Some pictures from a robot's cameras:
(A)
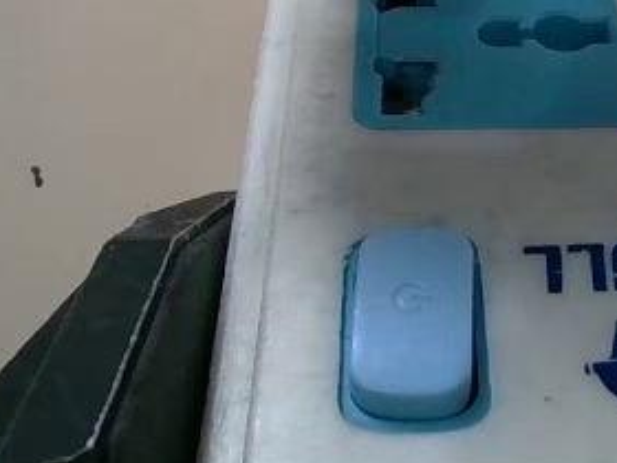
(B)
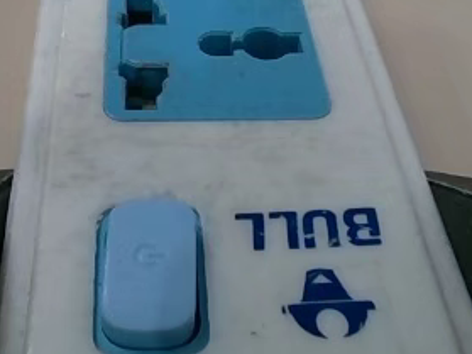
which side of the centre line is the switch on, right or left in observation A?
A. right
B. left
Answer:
A. right
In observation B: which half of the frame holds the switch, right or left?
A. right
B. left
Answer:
B. left
